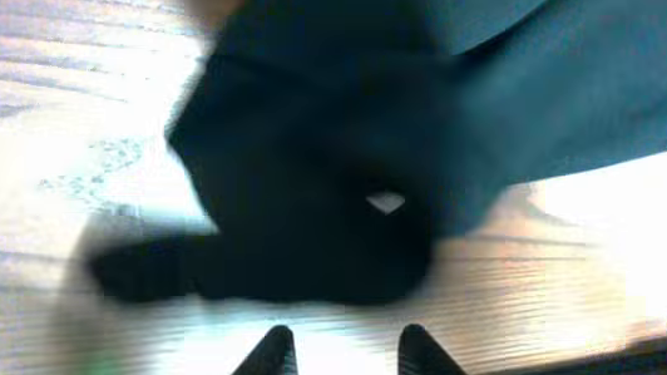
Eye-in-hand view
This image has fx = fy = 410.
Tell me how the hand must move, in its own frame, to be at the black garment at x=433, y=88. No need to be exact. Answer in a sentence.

Go 4 centimeters to the right, 4 centimeters up and 11 centimeters forward.

